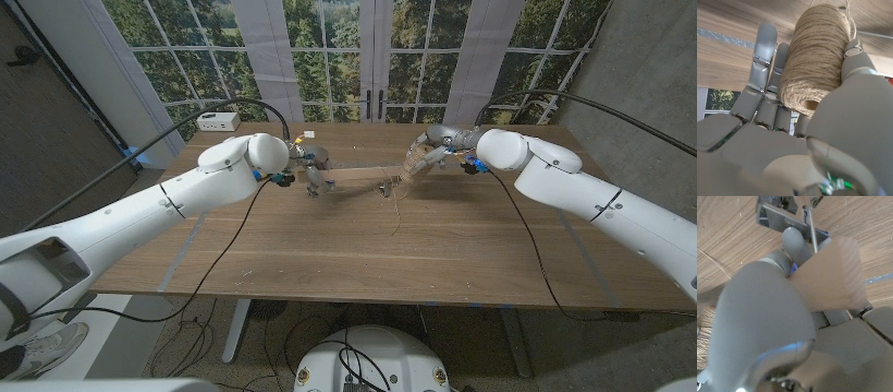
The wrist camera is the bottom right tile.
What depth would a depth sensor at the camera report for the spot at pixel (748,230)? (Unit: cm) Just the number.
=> 21.4
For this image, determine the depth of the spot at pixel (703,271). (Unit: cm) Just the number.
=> 31.3
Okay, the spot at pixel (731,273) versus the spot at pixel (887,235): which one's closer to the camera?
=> spot at pixel (887,235)
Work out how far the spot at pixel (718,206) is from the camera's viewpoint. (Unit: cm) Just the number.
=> 18.9
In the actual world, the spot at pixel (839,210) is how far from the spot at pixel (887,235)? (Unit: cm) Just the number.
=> 9.5
